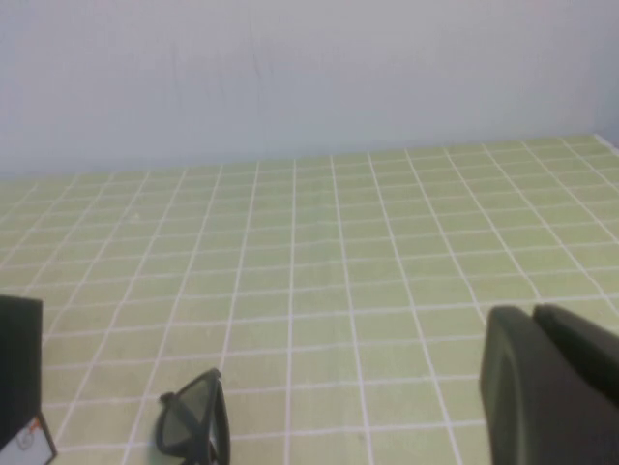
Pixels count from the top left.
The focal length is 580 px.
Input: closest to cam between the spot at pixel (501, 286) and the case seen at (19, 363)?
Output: case seen at (19, 363)
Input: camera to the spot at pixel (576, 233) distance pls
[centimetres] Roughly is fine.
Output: 58
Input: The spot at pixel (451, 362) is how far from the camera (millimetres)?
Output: 426
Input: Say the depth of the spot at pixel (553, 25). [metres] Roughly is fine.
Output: 0.75
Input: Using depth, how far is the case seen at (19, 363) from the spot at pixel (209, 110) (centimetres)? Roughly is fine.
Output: 51
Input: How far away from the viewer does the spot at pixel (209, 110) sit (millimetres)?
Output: 790
